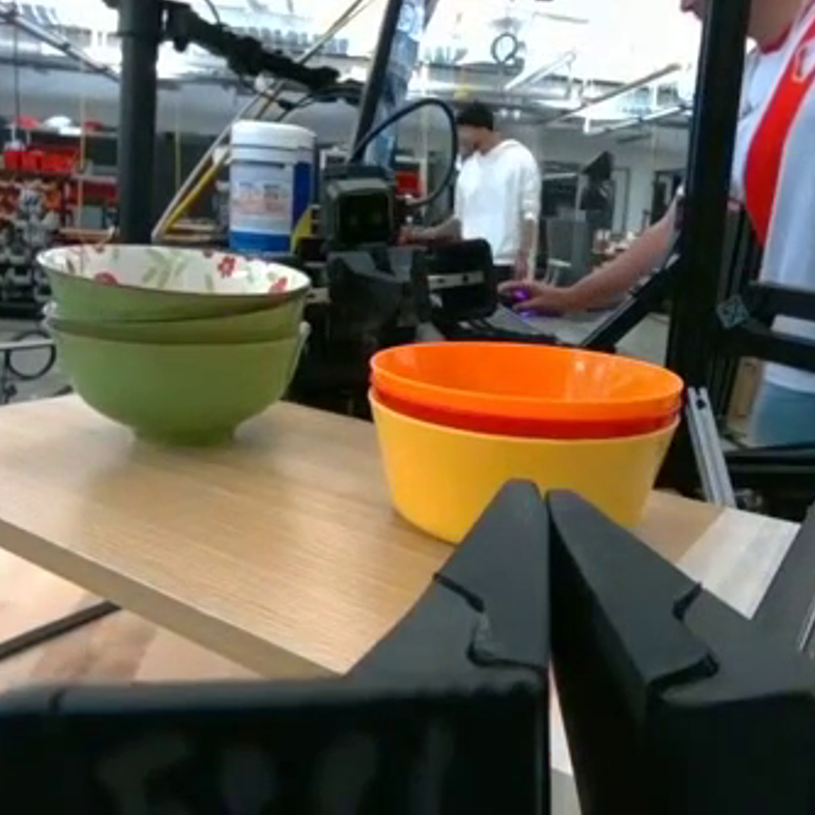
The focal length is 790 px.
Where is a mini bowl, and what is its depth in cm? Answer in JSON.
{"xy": [176, 391], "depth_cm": 34.5}
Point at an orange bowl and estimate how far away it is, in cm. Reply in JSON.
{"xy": [503, 425], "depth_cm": 24.8}
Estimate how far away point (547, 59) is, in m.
4.150
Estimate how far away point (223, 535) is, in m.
0.285
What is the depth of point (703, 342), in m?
0.803
